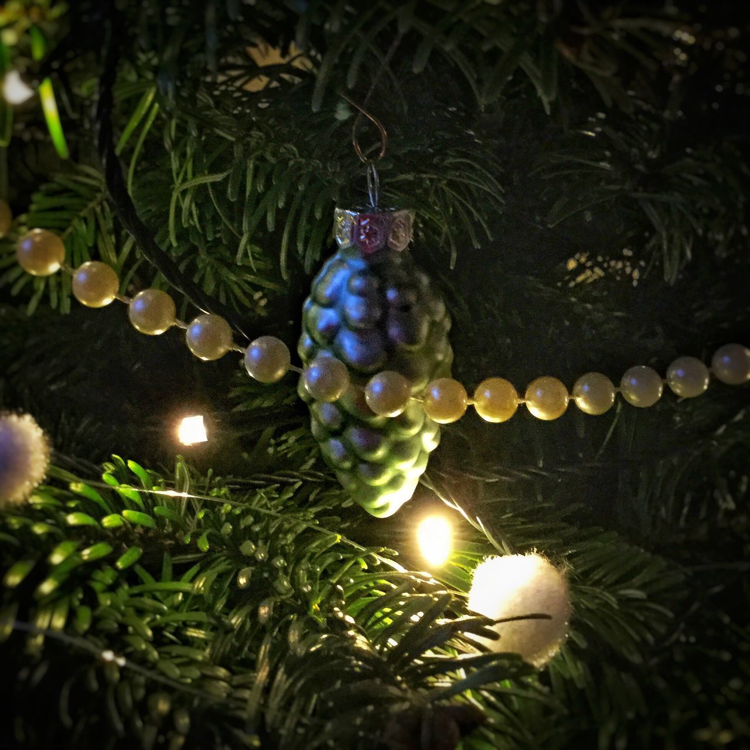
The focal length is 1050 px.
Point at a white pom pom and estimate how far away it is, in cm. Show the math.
Location: (520, 600)
Edges: (495, 558), (551, 657)
Apparent size = √((551 − 495)² + (657 − 558)²) = 114 px
Actual size ≈ 1.9 cm
Depth = focal length × actual size ÷ apparent size = 1050 × 1.9 ÷ 114 = 17.5 cm
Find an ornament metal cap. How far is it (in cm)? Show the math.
Location: (374, 228)
Edges: (334, 227), (413, 229)
Apparent size = √((413 − 334)² + (229 − 227)²) = 79 px
Actual size ≈ 1.5 cm
Depth = focal length × actual size ÷ apparent size = 1050 × 1.5 ÷ 79 = 19.9 cm
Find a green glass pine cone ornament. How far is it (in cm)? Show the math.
Location: (370, 343)
Edges: (370, 208), (379, 516)
Apparent size = √((379 − 370)² + (516 − 208)²) = 308 px
Actual size ≈ 5.8 cm
Depth = focal length × actual size ÷ apparent size = 1050 × 5.8 ÷ 308 = 19.8 cm
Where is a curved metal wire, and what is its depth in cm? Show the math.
Location: (377, 125)
Edges: (345, 94), (378, 158)
Apparent size = √((378 − 345)² + (158 − 94)²) = 72 px
Actual size ≈ 1.3 cm
Depth = focal length × actual size ÷ apparent size = 1050 × 1.3 ÷ 72 = 19.0 cm
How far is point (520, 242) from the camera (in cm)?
19.5
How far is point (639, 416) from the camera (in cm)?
19.1
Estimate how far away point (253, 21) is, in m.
0.163
